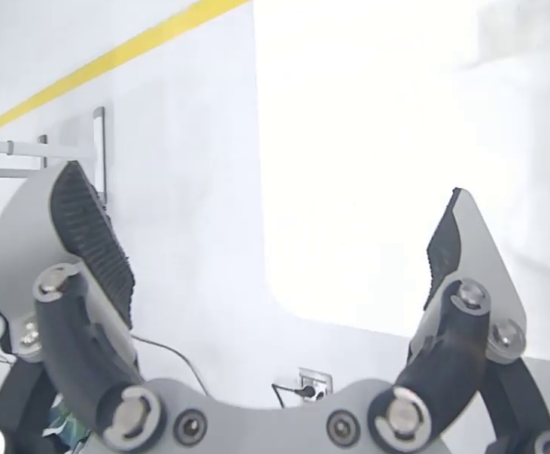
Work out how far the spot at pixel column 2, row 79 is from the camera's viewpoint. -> 2.58 metres
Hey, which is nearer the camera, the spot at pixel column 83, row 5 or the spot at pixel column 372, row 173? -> The spot at pixel column 372, row 173
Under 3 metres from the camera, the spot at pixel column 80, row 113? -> Yes
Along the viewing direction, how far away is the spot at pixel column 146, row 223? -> 1.56 metres
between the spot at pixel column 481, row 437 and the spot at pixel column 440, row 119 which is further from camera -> The spot at pixel column 481, row 437
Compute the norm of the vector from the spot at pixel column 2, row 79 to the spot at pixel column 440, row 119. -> 3.39 metres
